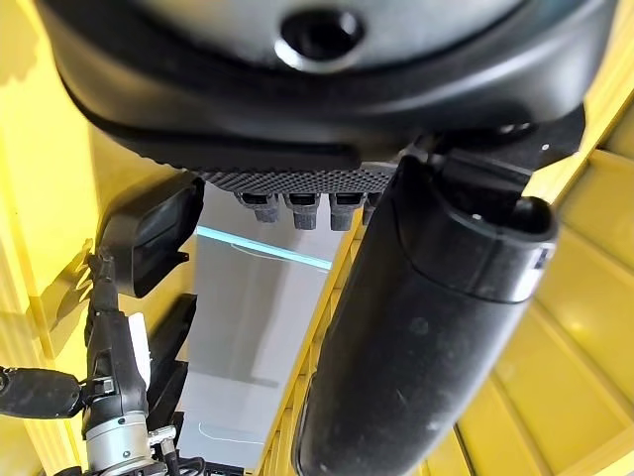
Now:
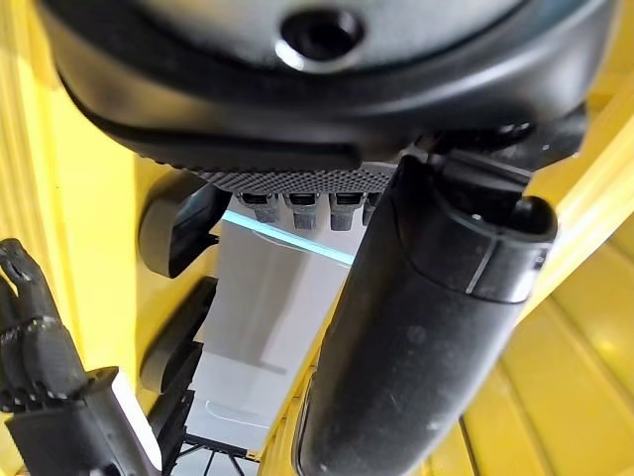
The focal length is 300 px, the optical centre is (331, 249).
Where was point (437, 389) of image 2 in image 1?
on the gripper
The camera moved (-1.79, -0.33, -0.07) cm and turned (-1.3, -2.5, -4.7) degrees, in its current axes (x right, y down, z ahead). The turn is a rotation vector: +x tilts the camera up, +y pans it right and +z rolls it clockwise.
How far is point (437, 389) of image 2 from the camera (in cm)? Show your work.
Same point in image 1: it moves with the camera, so can't triangulate
Depth ≈ 7.5 cm
